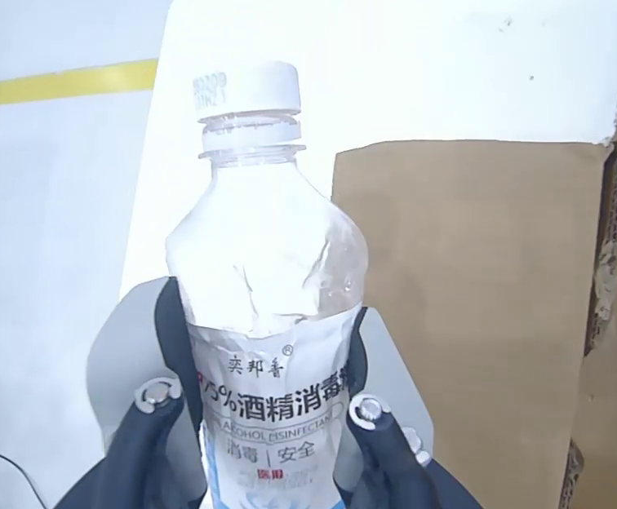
**Compute the depth of the point at (129, 131) in camera coordinates.**
1.27 meters

**Which one is farther, camera-wise: the point at (267, 351) or the point at (73, 479)?**
the point at (73, 479)

**The point at (60, 117): how much farther than the point at (353, 296)?**
1.26 meters

**Say the depth of the point at (37, 322).**
1.27 meters

**Need depth of the point at (18, 374) from the camera.**
1.26 meters

**Taking depth into account, what's the distance between the point at (73, 479) and the point at (353, 296)?**
1.47 meters

